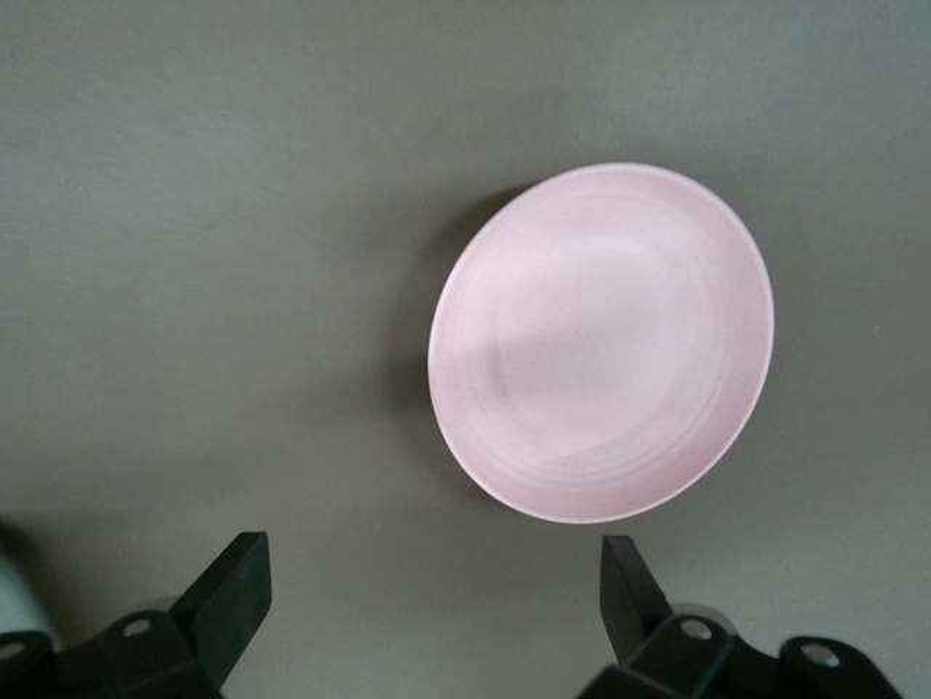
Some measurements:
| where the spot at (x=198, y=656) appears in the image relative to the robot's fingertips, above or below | Below |
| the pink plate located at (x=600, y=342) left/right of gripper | Right |
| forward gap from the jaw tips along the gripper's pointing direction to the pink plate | 17 cm |
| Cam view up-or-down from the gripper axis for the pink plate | Up |
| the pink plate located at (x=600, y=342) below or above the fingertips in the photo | Above |
